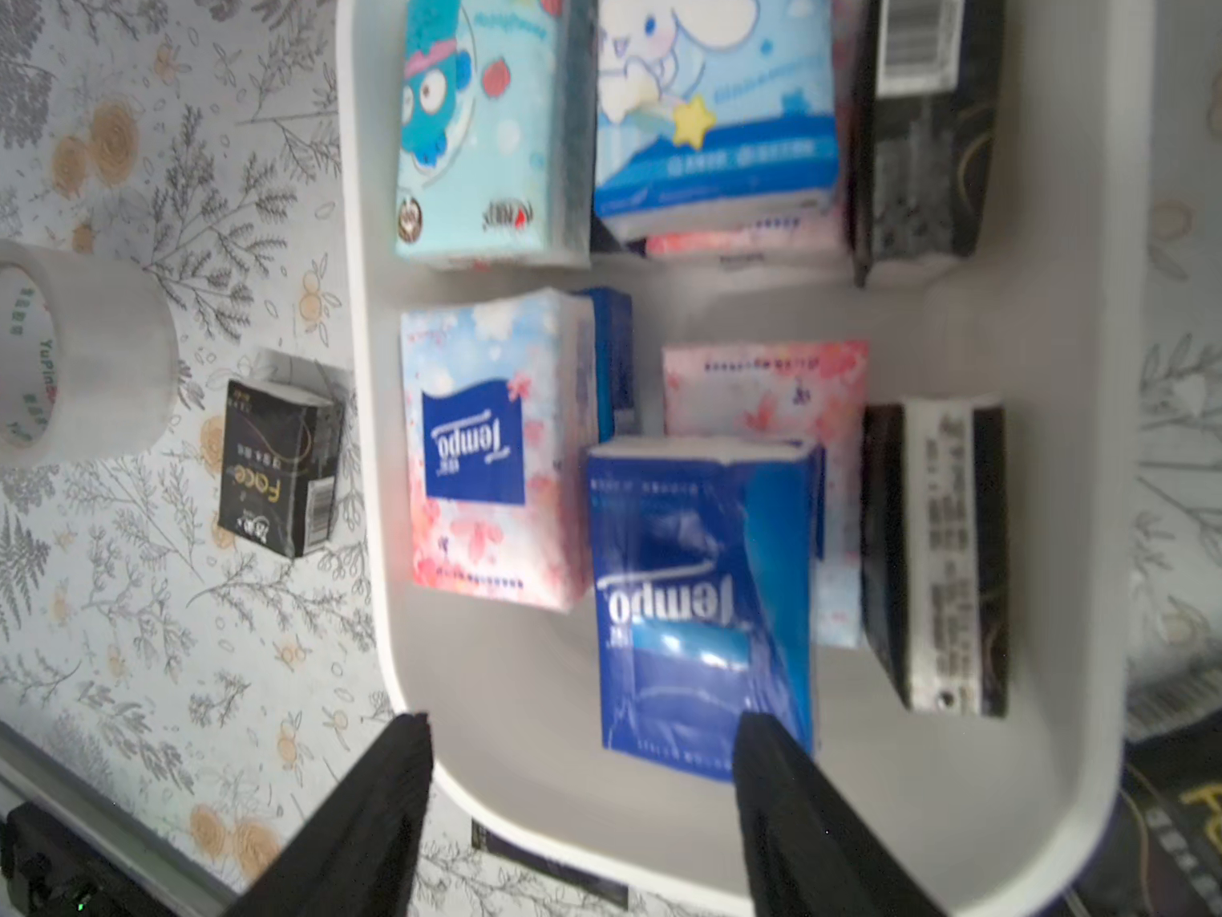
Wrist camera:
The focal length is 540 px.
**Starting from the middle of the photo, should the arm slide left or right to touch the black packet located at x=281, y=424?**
Left.

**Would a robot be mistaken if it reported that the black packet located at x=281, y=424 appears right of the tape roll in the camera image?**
No.

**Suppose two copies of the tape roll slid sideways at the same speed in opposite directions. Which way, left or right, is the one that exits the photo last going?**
Right.

